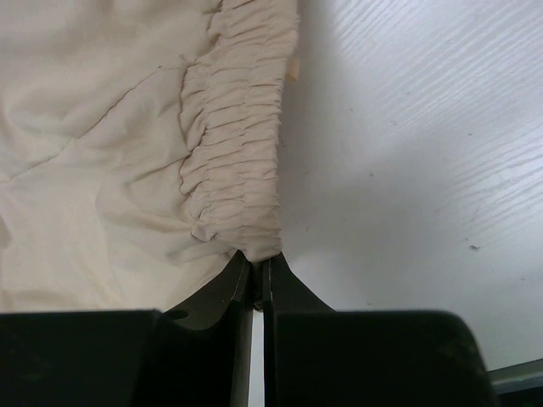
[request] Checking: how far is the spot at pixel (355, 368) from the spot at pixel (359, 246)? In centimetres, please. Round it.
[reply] 20cm
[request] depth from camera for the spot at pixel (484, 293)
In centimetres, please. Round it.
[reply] 20cm
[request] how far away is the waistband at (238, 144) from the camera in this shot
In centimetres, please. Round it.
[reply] 14cm
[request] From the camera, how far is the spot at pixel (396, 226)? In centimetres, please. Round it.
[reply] 21cm
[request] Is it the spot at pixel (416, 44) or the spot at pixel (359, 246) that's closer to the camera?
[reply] the spot at pixel (416, 44)
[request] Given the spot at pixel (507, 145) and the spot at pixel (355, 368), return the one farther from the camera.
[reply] the spot at pixel (507, 145)
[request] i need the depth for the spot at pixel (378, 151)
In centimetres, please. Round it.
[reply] 20cm
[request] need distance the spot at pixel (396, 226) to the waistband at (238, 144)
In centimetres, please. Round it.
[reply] 12cm
